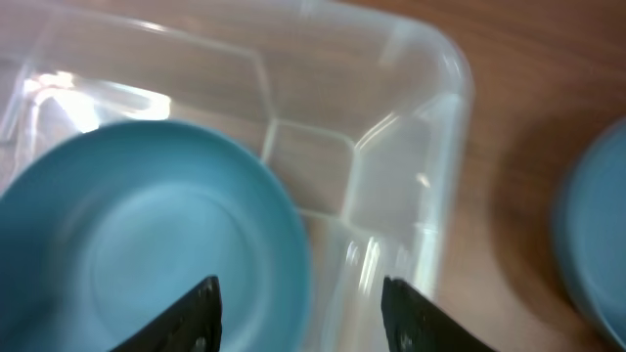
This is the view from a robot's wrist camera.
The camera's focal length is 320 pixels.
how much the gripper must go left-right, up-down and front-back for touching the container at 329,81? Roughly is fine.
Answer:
Right by 1 cm / up by 3 cm / forward by 21 cm.
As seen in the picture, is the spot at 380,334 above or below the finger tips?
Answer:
Below.
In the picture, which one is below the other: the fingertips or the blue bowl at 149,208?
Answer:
The fingertips.
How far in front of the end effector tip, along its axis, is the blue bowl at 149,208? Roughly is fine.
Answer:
Approximately 13 cm.
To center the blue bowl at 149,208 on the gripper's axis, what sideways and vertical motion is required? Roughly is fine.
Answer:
Left by 12 cm / down by 5 cm.
